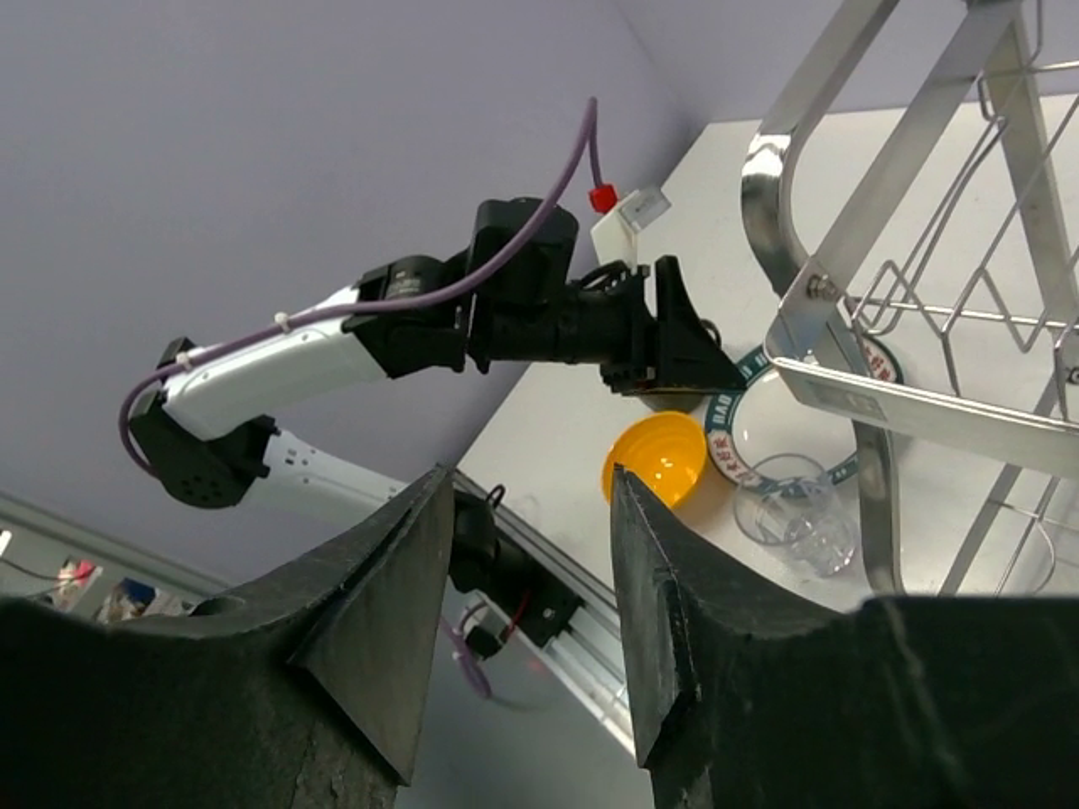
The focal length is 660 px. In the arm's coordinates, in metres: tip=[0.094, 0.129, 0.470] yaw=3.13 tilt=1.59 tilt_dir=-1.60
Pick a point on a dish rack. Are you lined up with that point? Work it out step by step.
Dish rack: at (980, 417)
Going straight down, the gripper lands: below the image
Gap right in the image ≈ 0.089 m
Gap up in the image ≈ 0.047 m
Image right, in the arm's axes = (cos(yaw), sin(yaw)) = (cos(3.13), sin(3.13)) = (-1.000, 0.012)
Image up, in the arm's axes = (-sin(yaw), cos(yaw)) = (-0.012, -1.000)
Move = gap right × image right + gap up × image up = 0.089 × (-1.000, 0.012) + 0.047 × (-0.012, -1.000) = (-0.090, -0.046) m
Goal = tip + move = (0.094, 0.129) + (-0.090, -0.046) = (0.004, 0.083) m
Length of the move = √((-0.090)² + (-0.046)²) = 0.101 m
Lined up (within 0.02 m)? 0.101 ≥ 0.02, so no
